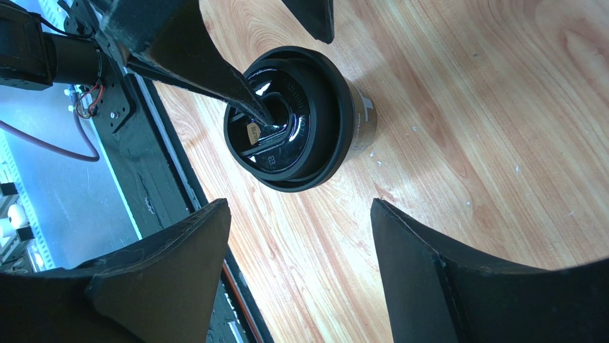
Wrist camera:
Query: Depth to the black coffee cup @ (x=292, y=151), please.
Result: 17.3 cm from the camera.
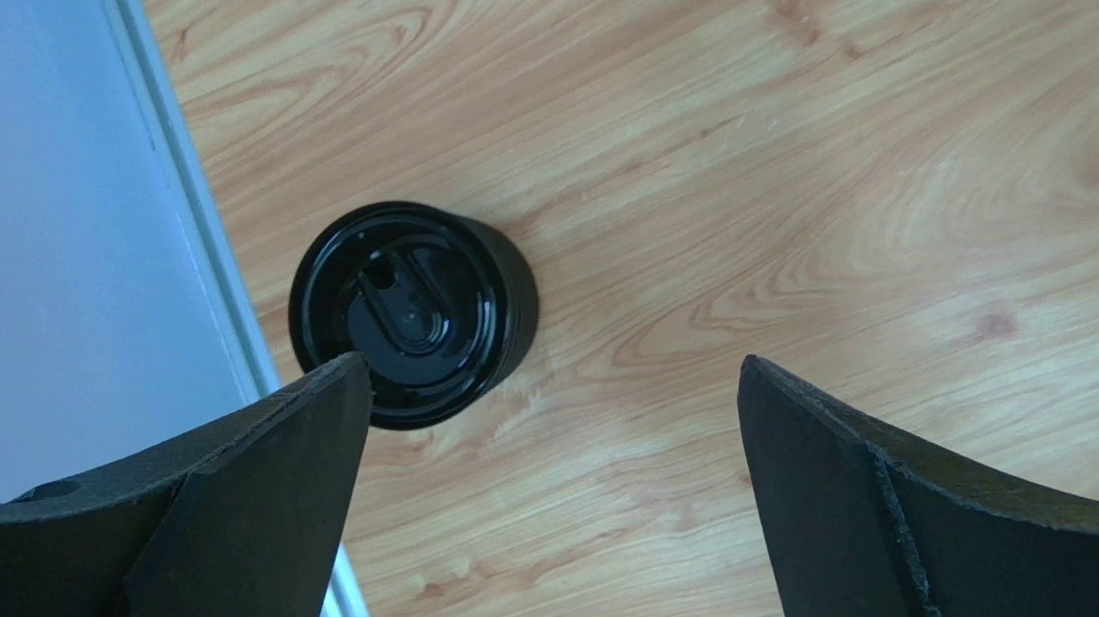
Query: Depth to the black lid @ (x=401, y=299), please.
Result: 27.2 cm from the camera.
